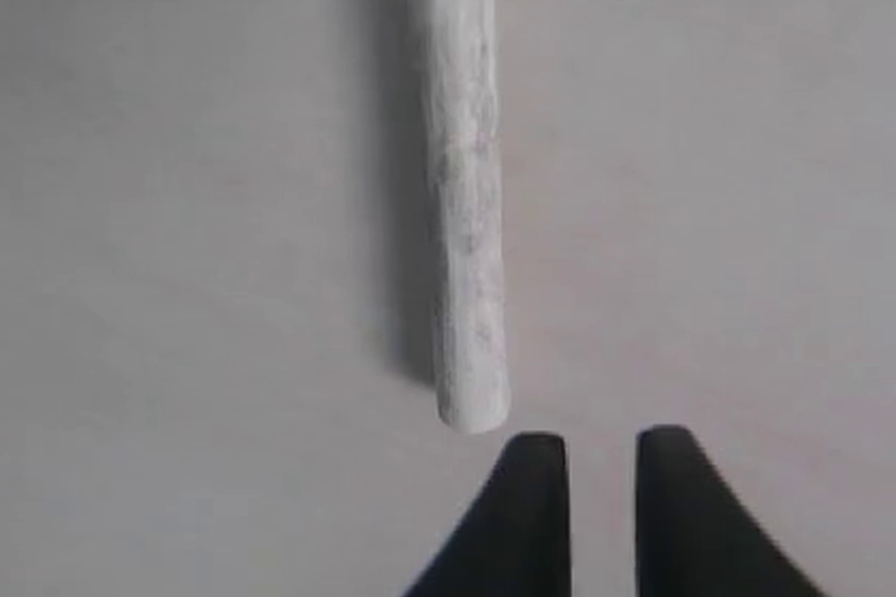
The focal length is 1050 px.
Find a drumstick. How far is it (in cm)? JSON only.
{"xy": [464, 90], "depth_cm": 17.3}
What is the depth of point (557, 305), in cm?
20.0
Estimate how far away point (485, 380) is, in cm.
19.8
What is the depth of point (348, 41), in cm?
18.0
